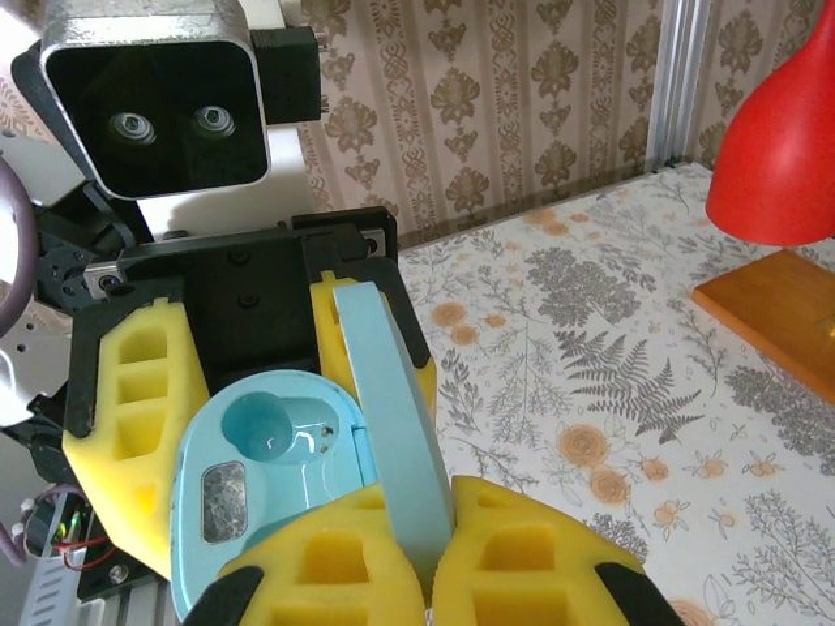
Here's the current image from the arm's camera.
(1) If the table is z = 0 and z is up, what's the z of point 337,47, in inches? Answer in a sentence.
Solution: It's 9.7 inches up.
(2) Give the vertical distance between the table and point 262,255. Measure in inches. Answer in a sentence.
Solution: Its height is 12.1 inches.
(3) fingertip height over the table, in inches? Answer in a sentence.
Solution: The tips are 11.8 inches up.
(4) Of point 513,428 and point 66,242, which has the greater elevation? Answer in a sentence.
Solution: Point 66,242 is higher.
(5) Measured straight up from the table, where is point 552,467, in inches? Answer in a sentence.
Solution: Its height is 0.0 inches.
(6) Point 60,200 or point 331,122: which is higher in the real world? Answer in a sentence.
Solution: It's point 60,200.
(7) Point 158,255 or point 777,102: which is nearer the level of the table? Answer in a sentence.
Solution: It's point 777,102.
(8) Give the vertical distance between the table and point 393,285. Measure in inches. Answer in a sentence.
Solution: Its height is 11.9 inches.
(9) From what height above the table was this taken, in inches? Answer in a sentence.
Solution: The camera is at 15.2 inches.
